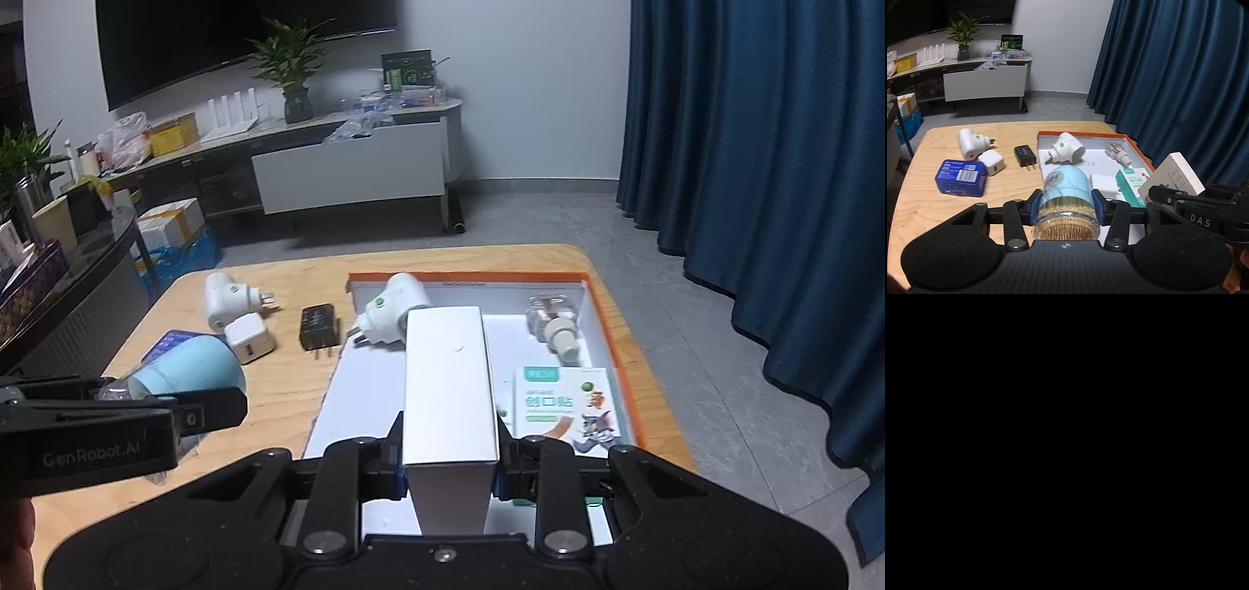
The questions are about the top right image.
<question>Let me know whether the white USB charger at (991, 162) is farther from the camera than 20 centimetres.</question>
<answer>Yes.</answer>
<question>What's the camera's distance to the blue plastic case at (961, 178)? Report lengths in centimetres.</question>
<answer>23 centimetres.</answer>
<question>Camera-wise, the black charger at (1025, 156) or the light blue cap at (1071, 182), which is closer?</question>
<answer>The light blue cap.</answer>
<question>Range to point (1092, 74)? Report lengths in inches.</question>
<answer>64 inches.</answer>
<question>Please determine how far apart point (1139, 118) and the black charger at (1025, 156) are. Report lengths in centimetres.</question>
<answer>110 centimetres.</answer>
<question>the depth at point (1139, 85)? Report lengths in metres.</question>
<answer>1.06 metres.</answer>
